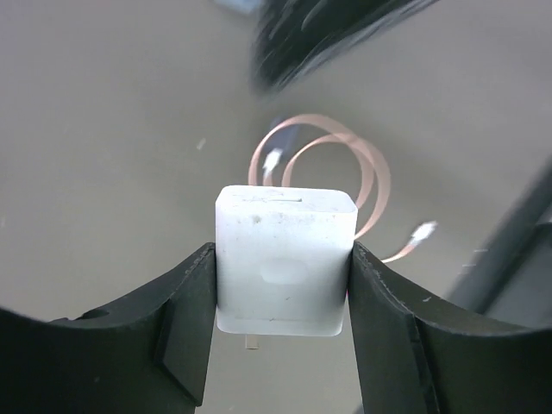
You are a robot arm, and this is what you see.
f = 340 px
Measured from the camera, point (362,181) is 36.4 cm away.
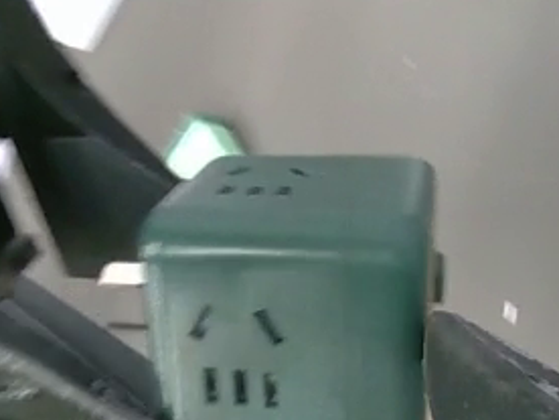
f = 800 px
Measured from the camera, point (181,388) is 16.7 cm away.
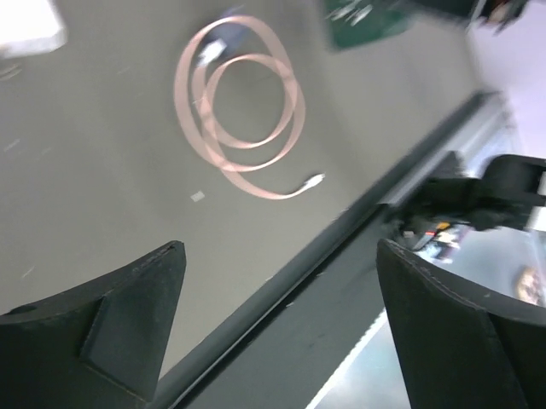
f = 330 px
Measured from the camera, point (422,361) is 9.8 cm away.
